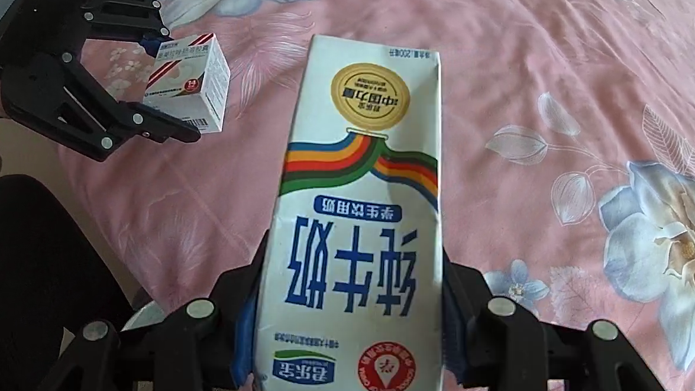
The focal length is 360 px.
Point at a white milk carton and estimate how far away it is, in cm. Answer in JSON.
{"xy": [348, 331], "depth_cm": 8.2}
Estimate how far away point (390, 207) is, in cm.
10.0
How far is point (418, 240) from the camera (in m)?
0.10
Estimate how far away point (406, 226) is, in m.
0.10
